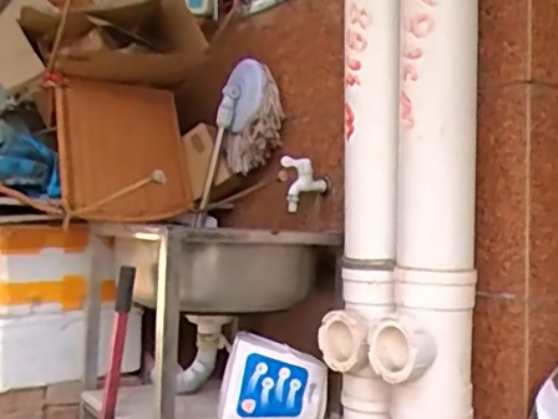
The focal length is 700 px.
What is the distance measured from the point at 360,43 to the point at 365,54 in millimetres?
19

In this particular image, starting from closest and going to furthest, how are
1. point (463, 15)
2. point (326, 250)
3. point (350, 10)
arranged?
point (463, 15)
point (350, 10)
point (326, 250)

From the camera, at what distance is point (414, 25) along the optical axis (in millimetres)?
973

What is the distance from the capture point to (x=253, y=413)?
45.12 inches

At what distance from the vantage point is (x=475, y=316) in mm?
1020

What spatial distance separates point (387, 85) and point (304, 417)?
562 millimetres

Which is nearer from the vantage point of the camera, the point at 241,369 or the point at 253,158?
the point at 241,369

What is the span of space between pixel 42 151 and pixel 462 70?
0.946m

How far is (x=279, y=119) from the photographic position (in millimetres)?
1446

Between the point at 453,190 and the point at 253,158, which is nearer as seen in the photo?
the point at 453,190

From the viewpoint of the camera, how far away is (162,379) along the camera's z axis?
3.575ft

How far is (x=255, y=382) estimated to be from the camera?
3.764 feet

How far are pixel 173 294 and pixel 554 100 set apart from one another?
2.098 feet

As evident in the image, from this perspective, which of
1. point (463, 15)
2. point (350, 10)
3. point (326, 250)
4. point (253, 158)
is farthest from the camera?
point (253, 158)

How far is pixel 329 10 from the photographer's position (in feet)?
4.378

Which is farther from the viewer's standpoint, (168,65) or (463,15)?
(168,65)

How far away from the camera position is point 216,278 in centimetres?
113.8

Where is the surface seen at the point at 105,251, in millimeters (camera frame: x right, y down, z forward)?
(-346, 83, 1399)

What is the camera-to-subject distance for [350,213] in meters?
1.118

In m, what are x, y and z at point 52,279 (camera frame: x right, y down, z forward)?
(-0.478, 0.149, 1.489)

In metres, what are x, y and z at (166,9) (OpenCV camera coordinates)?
(-0.233, -0.414, 1.452)

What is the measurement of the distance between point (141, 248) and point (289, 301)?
10.79 inches

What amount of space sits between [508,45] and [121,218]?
2.703 ft
